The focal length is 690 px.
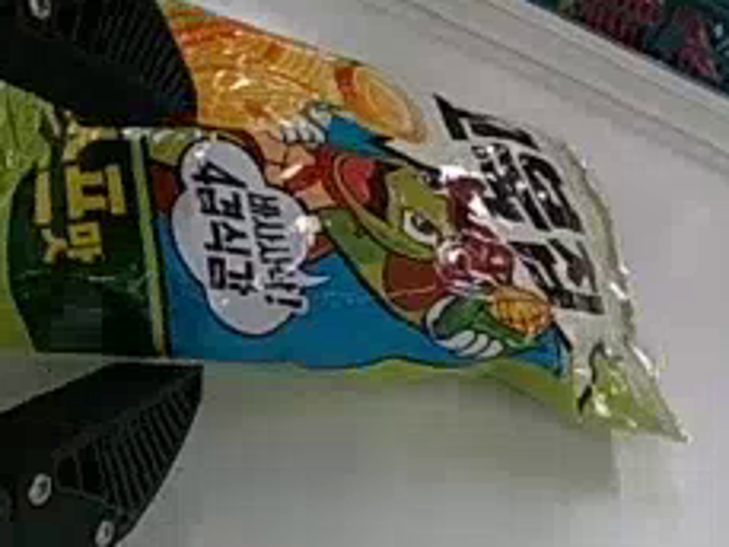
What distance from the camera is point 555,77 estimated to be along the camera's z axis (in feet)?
1.371

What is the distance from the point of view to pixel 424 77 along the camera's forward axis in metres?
0.377

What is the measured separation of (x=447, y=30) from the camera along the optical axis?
0.417 metres

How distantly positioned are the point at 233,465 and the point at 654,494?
146 mm

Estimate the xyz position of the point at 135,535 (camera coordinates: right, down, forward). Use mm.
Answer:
(-56, 65, 179)

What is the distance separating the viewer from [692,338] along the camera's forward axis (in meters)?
0.304

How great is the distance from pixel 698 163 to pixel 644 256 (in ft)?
0.432

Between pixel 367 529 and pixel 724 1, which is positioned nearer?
pixel 367 529

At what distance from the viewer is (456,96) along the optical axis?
0.375 m

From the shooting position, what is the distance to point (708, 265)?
0.348 metres

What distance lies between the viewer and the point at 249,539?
0.187 metres

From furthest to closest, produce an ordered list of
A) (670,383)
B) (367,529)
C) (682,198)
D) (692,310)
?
1. (682,198)
2. (692,310)
3. (670,383)
4. (367,529)

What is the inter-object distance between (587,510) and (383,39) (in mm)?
277

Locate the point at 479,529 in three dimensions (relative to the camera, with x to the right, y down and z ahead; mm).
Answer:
(35, 77, 209)

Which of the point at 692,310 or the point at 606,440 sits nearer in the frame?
the point at 606,440

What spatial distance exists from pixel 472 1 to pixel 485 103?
69 millimetres

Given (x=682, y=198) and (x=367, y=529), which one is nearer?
(x=367, y=529)

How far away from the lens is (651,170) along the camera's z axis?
0.397 meters

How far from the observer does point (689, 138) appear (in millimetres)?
423

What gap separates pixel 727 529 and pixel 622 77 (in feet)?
0.914

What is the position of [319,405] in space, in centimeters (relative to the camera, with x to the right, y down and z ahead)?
(-1.3, 4.1, 22.0)

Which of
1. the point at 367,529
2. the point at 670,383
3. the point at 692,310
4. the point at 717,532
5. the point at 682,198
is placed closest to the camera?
the point at 367,529

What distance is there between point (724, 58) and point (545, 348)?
0.374 meters
